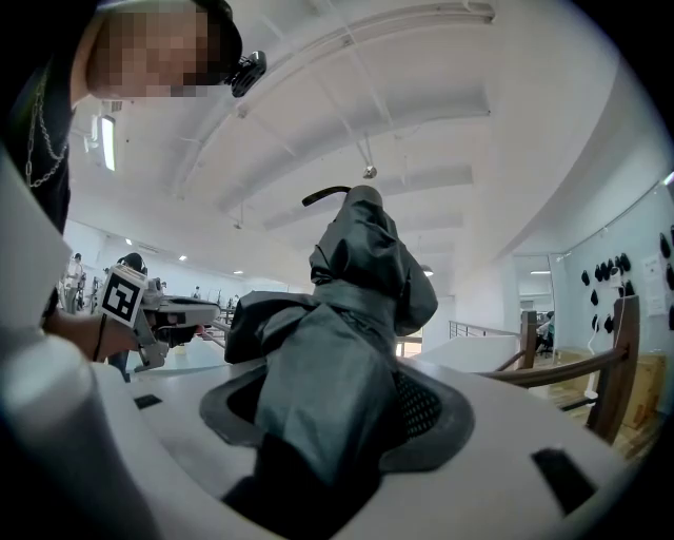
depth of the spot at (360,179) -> Approximately 2.79 m
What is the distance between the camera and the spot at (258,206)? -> Approximately 3.55 m
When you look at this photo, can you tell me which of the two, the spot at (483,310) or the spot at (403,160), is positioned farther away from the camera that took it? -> The spot at (483,310)
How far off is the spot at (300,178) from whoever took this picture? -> Approximately 2.75 m
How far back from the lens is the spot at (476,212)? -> Approximately 2.42 m
